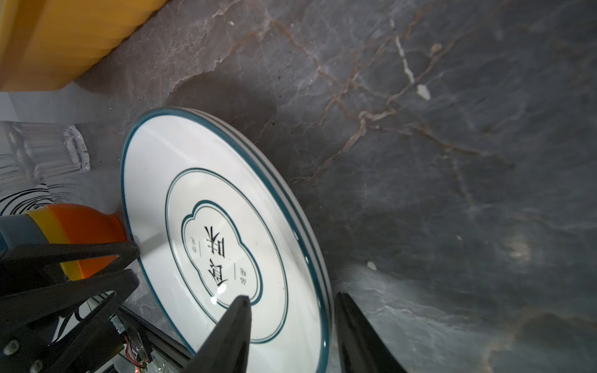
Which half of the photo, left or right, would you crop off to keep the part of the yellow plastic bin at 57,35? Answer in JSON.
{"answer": "right"}
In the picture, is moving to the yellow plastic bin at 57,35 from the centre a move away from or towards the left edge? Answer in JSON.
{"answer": "towards"}
